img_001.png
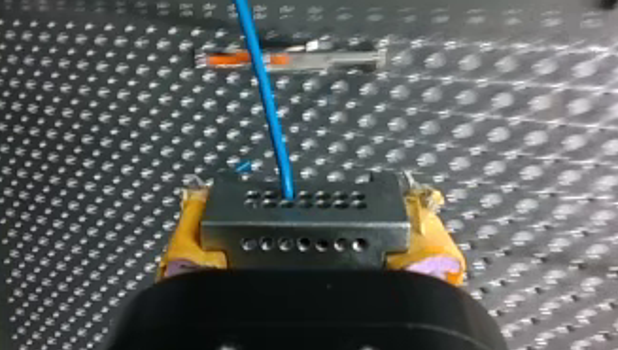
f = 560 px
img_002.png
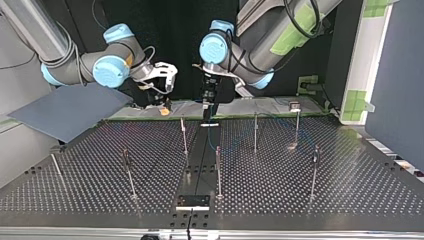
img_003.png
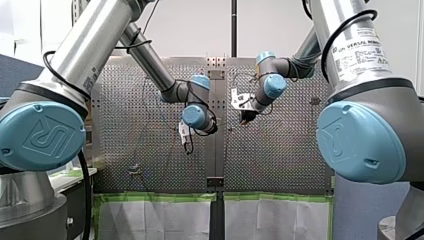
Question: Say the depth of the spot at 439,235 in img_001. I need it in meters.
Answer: 0.126 meters

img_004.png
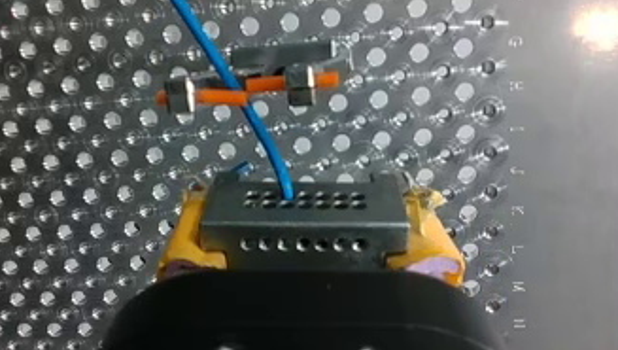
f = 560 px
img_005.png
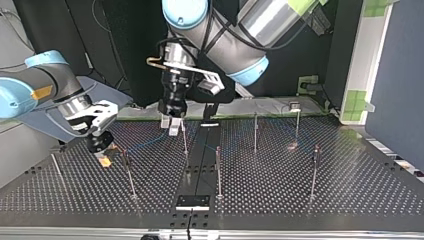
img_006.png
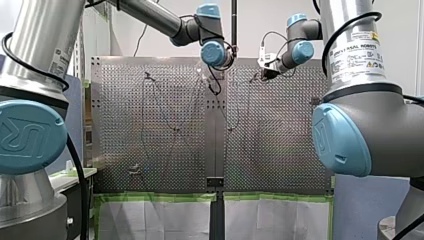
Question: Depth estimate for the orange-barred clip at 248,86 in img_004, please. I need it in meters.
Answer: 0.123 meters

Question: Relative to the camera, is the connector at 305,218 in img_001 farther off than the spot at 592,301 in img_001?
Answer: no

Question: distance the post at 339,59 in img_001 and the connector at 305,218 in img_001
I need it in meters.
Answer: 0.261 meters

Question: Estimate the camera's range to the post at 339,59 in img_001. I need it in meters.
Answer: 0.367 meters

